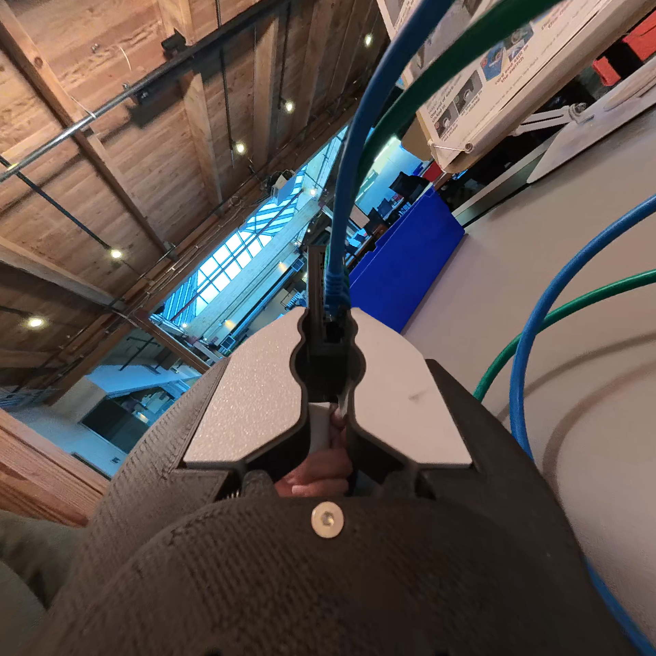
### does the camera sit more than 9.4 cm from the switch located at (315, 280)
Yes.

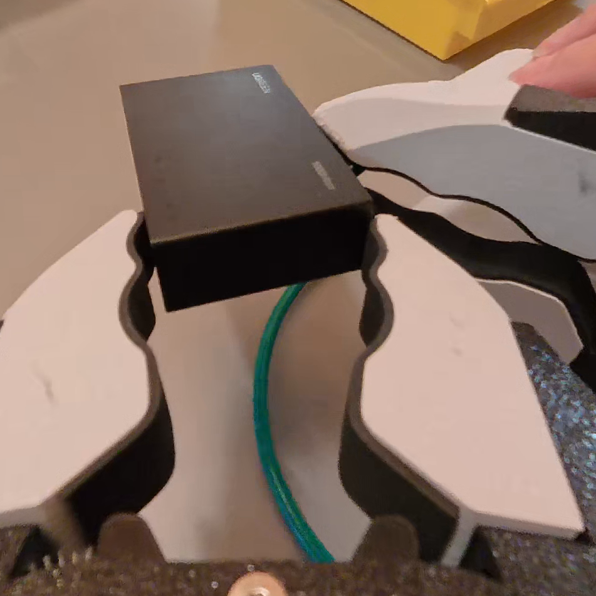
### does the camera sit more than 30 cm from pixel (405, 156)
No.

